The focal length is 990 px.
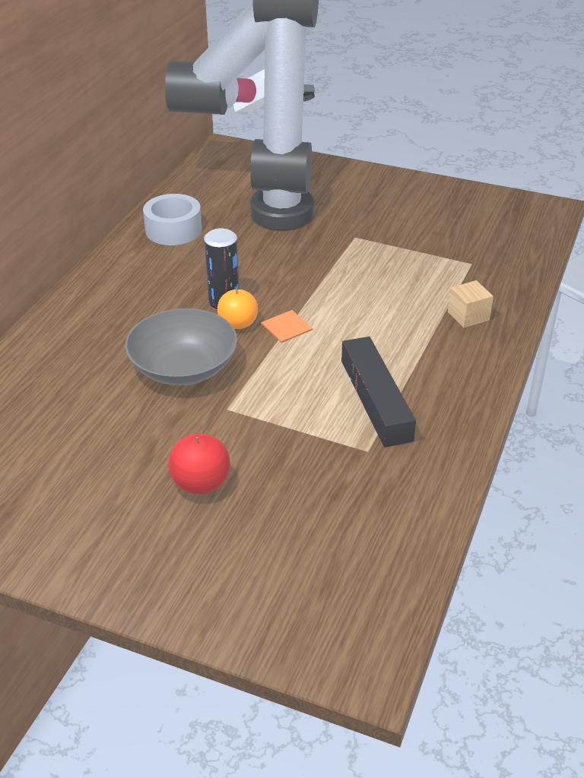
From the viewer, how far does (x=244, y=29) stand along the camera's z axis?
1723mm

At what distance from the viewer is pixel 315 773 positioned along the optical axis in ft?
6.45

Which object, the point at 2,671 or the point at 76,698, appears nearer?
the point at 2,671

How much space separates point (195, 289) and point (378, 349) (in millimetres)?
349

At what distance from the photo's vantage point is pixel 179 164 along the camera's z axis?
205.6 centimetres

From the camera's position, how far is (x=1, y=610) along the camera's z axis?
182.1cm

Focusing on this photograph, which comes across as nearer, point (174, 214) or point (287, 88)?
point (287, 88)

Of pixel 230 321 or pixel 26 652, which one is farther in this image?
pixel 26 652

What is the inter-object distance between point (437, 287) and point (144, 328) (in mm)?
514

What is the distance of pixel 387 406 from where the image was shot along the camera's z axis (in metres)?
1.41

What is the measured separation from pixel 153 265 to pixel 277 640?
0.83m

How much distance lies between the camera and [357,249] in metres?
1.80

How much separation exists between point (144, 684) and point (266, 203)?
1055 millimetres

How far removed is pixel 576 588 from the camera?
2.31 metres

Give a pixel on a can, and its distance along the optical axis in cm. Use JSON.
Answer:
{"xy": [220, 264], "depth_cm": 159.3}

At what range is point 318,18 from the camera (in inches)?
201.49

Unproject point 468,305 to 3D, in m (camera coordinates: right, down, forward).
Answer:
(0.284, -0.134, 1.592)

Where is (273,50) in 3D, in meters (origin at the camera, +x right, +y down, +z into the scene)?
(-0.032, -0.589, 1.716)

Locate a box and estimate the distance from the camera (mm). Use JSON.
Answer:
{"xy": [378, 392], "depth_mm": 1433}
